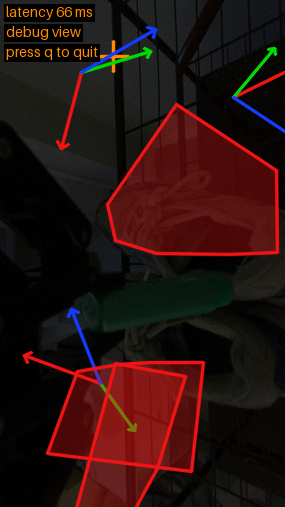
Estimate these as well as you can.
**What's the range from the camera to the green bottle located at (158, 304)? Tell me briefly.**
I'd say 15.7 cm.

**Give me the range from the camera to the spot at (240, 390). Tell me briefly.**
Its depth is about 21.3 cm.

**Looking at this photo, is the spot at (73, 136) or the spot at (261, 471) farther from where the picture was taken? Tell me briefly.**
The spot at (73, 136) is deeper.

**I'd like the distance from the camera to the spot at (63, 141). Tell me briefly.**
It's roughly 123.5 cm from the lens.

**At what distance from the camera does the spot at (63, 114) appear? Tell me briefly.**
Roughly 123.9 cm.

